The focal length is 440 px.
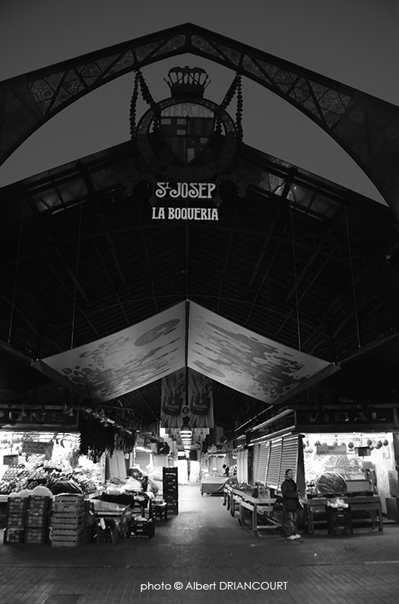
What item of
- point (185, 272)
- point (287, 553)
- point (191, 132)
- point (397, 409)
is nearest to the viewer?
point (191, 132)

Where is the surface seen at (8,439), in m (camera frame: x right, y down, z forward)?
(-5.78, 4.16, 13.45)

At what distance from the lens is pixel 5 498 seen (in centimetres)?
1170

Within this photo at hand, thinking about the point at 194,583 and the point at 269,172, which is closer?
the point at 194,583

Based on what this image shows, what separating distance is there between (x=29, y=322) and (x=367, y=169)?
33.8 ft

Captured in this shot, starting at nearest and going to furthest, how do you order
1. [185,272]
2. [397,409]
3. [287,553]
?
[287,553] → [397,409] → [185,272]

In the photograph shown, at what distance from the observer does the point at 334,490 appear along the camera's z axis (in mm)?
11648

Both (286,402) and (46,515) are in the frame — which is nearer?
(46,515)

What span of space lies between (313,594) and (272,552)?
287 centimetres

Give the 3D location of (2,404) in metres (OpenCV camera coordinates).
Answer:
(-5.78, 3.00, 13.02)

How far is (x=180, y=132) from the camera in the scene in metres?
7.13

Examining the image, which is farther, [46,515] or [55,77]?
[46,515]

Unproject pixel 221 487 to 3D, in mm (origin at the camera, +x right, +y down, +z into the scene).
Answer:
(1251, 10543, 25172)

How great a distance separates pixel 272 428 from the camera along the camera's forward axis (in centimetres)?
1619

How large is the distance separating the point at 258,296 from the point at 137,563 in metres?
9.05

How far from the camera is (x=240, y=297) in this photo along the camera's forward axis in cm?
1531

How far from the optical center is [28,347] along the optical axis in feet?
48.6

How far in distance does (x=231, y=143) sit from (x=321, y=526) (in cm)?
964

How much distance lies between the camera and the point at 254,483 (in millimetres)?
19250

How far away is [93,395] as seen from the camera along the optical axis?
1091cm

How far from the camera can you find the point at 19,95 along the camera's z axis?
589cm

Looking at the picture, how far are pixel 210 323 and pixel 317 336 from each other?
280 inches

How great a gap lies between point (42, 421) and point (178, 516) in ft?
18.5
